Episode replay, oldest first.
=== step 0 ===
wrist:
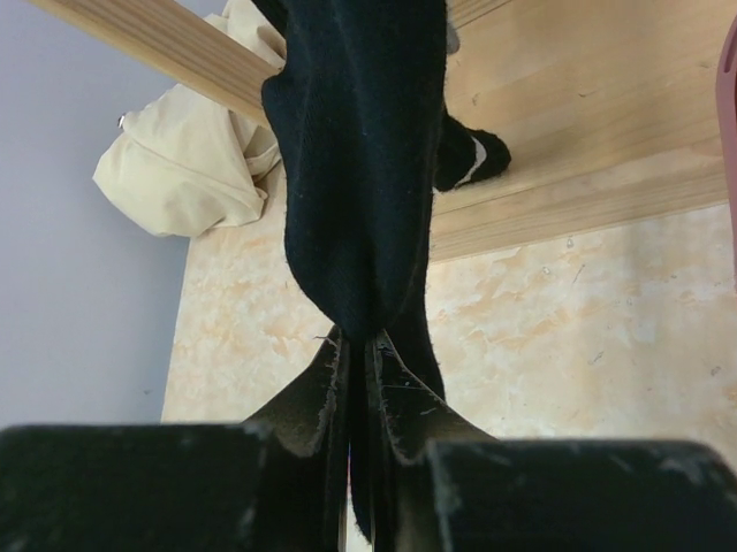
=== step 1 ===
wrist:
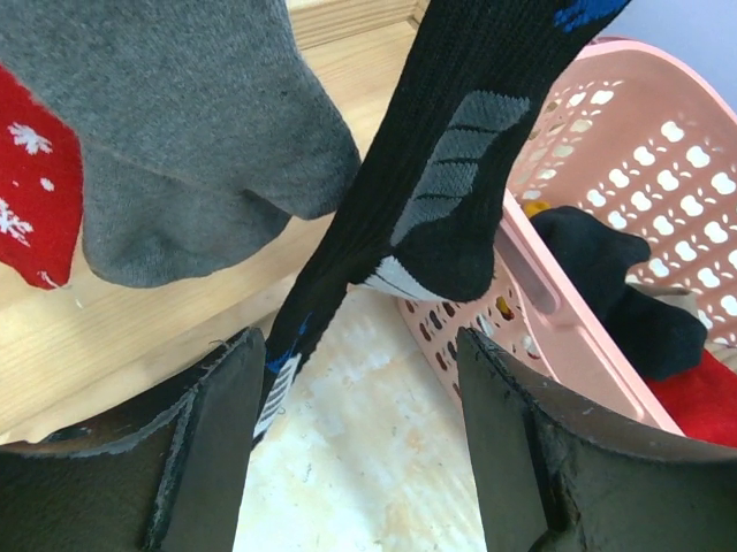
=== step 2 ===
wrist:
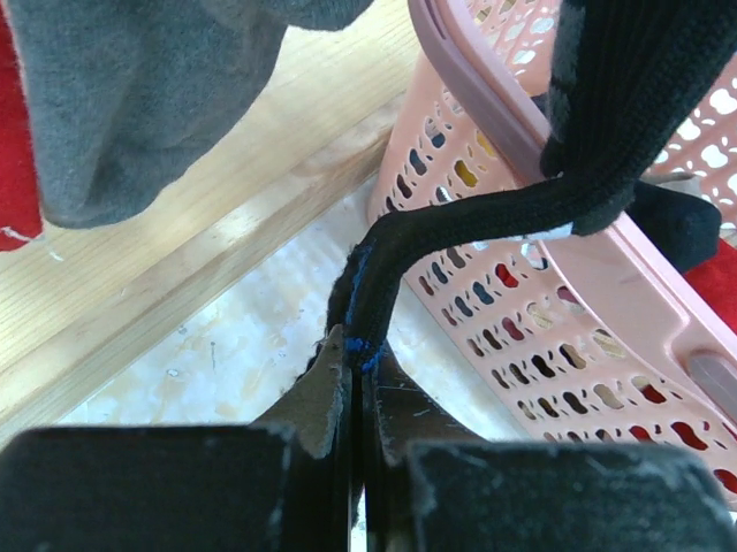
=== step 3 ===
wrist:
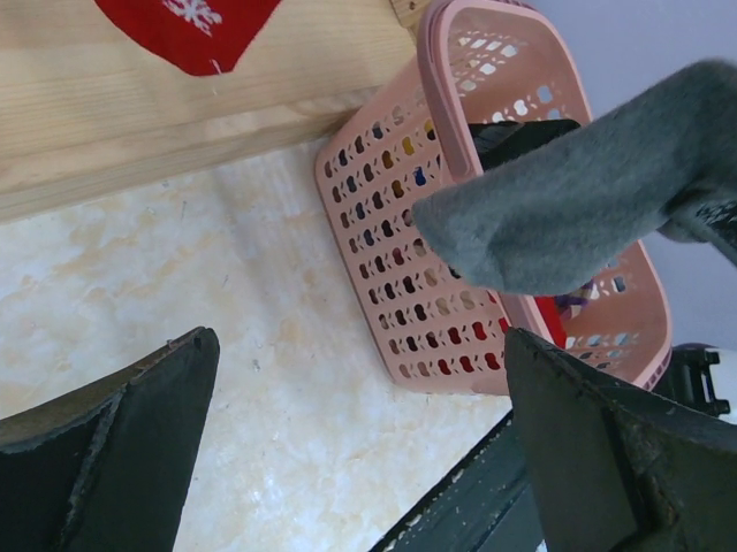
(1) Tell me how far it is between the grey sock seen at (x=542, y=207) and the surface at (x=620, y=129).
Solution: Approx. 3.3cm
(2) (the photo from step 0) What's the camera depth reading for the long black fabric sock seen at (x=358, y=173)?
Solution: Approx. 12.7cm
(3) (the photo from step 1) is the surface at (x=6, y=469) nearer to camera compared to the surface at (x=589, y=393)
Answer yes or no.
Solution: Yes
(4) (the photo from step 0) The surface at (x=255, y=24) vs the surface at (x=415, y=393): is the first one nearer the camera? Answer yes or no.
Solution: No
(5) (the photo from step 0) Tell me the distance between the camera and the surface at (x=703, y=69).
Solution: Approx. 31.9cm
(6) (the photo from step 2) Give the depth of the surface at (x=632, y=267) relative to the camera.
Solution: Approx. 15.2cm
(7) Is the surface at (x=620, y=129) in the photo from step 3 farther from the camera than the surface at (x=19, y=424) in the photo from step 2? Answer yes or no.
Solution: No
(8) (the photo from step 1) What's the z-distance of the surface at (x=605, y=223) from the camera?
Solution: Approx. 37.5cm
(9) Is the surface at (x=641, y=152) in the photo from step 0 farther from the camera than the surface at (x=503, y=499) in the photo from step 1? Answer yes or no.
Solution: Yes
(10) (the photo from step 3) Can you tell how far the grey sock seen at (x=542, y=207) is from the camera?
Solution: Approx. 16.8cm
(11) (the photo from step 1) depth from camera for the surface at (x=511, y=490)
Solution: Approx. 9.7cm
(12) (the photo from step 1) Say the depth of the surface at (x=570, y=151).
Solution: Approx. 35.0cm
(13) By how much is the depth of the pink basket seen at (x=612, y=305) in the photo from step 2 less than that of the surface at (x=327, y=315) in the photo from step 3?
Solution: 24.1cm
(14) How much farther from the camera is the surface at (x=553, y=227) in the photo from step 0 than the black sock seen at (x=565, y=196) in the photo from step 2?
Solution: 22.8cm
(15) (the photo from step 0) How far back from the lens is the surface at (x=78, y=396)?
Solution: Approx. 59.1cm
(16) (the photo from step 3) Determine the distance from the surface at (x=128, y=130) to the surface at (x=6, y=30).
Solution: Approx. 8.7cm
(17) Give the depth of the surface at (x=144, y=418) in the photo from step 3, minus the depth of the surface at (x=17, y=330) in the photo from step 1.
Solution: -18.9cm
